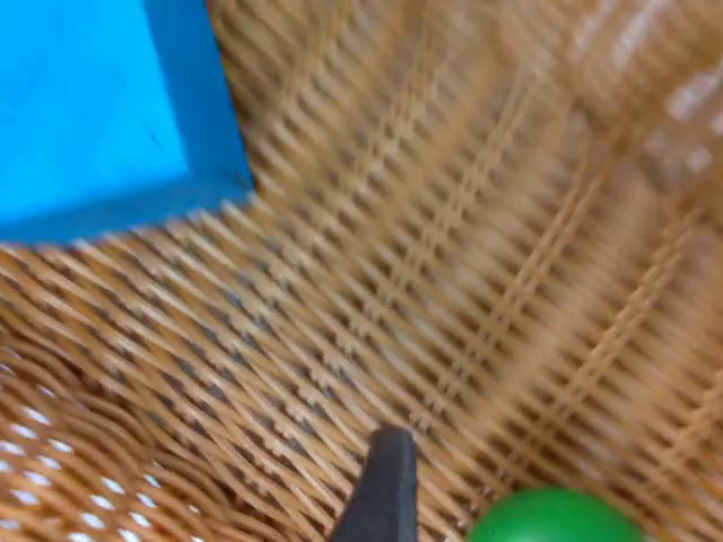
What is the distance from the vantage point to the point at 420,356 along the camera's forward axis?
170 mm

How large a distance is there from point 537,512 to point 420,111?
93mm

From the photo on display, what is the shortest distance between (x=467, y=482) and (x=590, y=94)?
0.097 metres

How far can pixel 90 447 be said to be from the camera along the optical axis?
16.0cm

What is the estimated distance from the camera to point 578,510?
0.144 m

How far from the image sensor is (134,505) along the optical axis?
159 mm

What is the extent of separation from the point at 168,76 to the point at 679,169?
11.2 cm

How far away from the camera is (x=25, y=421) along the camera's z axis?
157mm

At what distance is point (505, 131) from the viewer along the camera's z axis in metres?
0.162

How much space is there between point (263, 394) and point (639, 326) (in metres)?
0.093

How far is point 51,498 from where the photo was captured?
150 mm

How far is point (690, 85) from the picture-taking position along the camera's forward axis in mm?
139

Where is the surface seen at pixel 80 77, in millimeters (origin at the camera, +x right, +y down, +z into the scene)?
(-45, -34, 112)

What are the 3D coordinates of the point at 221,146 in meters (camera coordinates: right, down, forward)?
(-0.028, -0.030, 0.142)

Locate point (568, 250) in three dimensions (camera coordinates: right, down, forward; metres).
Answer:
(0.050, -0.010, 0.165)

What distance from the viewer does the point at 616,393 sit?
6.57 inches

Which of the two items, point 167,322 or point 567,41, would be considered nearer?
point 567,41

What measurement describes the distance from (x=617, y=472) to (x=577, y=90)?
91mm

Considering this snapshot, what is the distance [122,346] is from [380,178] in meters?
0.077

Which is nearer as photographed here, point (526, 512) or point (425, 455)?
point (526, 512)
